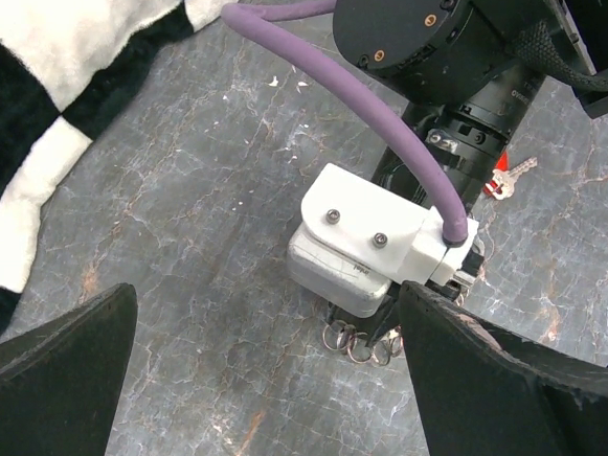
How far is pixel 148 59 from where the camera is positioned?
388 millimetres

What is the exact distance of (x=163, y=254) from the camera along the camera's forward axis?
354 mm

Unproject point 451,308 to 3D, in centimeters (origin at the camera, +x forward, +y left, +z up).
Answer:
(12.0, -3.8, -2.1)

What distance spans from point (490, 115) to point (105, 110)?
285 mm

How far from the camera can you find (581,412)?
64mm

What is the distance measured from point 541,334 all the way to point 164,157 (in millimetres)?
331

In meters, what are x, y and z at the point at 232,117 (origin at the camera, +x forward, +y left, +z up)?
(0.393, 0.063, 0.096)

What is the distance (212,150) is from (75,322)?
0.966 ft

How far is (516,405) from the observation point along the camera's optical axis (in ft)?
0.26

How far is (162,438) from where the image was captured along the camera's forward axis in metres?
0.32

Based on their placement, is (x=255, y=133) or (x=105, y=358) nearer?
(x=105, y=358)

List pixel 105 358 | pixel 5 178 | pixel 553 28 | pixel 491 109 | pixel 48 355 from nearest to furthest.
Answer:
pixel 48 355 < pixel 105 358 < pixel 553 28 < pixel 491 109 < pixel 5 178

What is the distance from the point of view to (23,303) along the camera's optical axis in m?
0.34

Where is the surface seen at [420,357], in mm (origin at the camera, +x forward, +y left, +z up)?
(129, -32, -36)

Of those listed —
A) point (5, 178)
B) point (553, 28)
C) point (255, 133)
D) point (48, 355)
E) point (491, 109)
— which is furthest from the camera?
point (255, 133)

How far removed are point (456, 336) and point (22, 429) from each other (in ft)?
0.30

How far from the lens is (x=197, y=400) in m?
0.32

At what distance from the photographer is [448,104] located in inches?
8.43

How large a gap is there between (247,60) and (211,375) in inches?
10.83

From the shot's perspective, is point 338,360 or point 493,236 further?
point 493,236

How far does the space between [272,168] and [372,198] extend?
21.4cm

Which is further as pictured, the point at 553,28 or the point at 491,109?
the point at 491,109

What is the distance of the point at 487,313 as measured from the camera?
35.7cm
